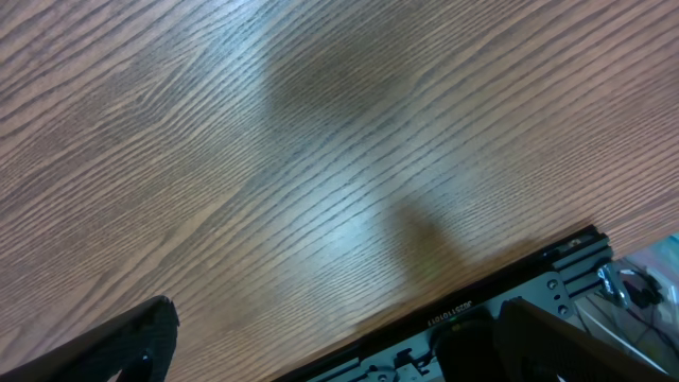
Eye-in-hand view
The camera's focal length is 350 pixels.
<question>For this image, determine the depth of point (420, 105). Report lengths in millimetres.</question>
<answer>Approximately 247 mm.</answer>
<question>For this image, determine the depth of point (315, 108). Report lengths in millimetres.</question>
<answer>Approximately 243 mm.</answer>
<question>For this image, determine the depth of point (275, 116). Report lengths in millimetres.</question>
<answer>Approximately 243 mm.</answer>
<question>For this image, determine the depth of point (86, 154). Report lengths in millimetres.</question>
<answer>Approximately 246 mm.</answer>
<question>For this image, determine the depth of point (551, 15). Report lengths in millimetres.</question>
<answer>Approximately 225 mm.</answer>
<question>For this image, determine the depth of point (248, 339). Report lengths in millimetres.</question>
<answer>Approximately 344 mm.</answer>
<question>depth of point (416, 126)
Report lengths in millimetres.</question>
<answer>It's roughly 255 mm from the lens.</answer>
